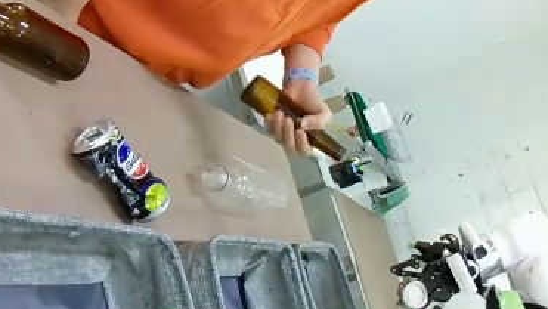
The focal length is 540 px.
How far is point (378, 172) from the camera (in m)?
2.790
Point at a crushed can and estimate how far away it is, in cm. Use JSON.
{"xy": [121, 170], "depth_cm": 59.8}
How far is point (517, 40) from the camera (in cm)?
382.7
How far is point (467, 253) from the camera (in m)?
0.933
